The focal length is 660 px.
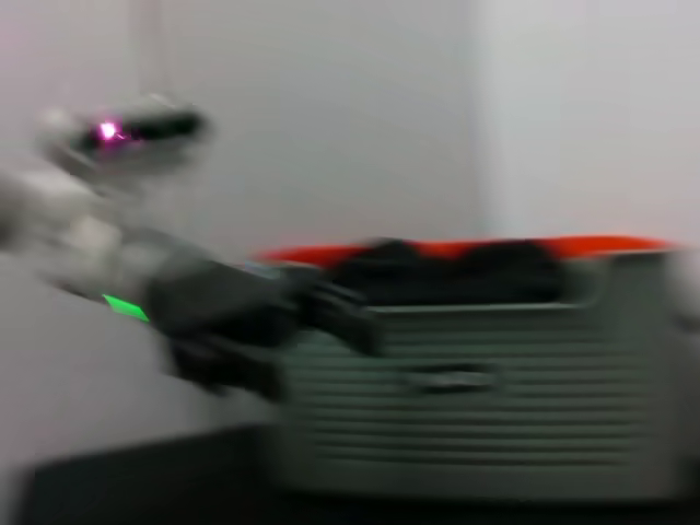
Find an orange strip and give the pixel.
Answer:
[459, 247]

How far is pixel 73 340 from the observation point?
0.680 metres

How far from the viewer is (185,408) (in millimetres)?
728

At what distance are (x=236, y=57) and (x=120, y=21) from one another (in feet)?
0.386

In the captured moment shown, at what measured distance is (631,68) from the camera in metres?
0.625

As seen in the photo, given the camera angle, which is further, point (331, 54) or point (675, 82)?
point (331, 54)

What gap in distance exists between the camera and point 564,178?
734mm

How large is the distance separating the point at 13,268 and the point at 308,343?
320 millimetres

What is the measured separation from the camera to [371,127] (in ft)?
2.574

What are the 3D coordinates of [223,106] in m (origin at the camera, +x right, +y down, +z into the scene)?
(-0.142, -0.168, 0.707)

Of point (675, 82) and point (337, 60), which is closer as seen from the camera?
point (675, 82)

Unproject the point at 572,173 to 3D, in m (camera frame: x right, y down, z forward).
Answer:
(0.233, -0.099, 0.723)

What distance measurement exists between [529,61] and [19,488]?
2.280 feet

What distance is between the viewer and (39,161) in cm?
64.2

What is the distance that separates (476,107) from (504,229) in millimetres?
154

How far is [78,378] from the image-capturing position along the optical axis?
68.7cm

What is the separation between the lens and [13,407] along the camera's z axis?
67.2 centimetres
